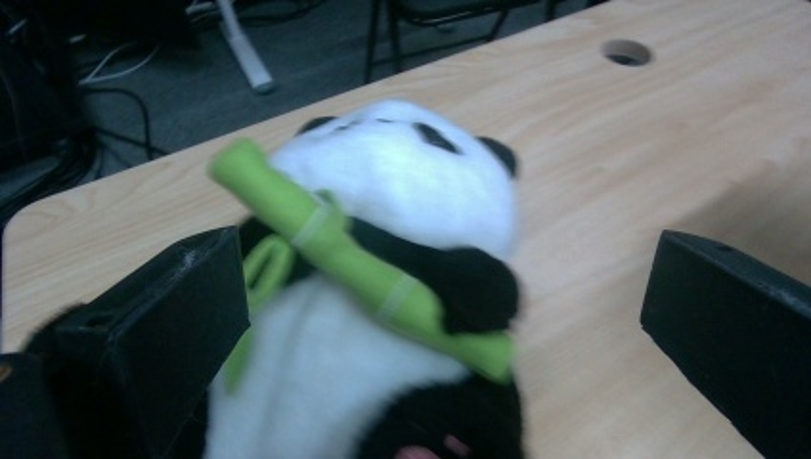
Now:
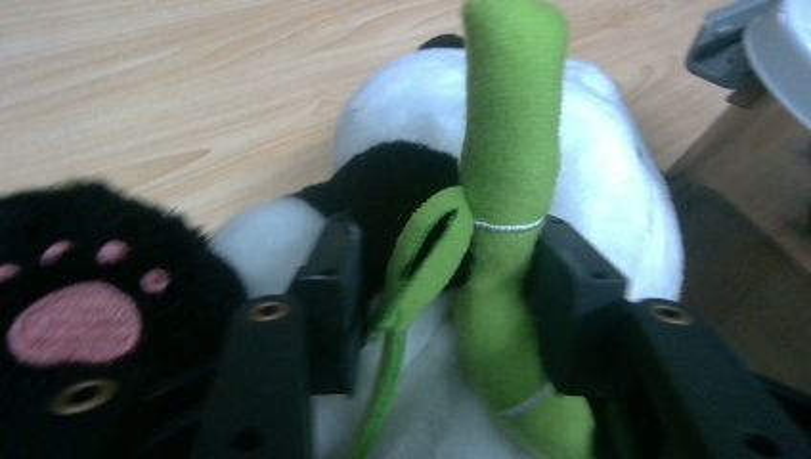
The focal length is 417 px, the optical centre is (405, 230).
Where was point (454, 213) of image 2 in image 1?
moved
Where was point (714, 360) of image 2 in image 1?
on the gripper
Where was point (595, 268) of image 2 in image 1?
on the gripper
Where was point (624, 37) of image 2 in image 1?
[769, 111]
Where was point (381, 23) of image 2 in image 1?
[527, 135]
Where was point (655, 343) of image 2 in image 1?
on the gripper
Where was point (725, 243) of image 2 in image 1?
out of view
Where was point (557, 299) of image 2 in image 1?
on the gripper
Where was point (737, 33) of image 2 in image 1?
out of view
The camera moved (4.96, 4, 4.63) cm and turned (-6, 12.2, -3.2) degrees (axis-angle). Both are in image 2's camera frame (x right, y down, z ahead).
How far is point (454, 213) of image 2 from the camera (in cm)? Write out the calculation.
Same point in image 1: it moved, so can't triangulate
Estimated depth ≈ 8.5 cm
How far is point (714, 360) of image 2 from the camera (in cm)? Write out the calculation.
Same point in image 1: it moves with the camera, so can't triangulate
Estimated depth ≈ 5.7 cm
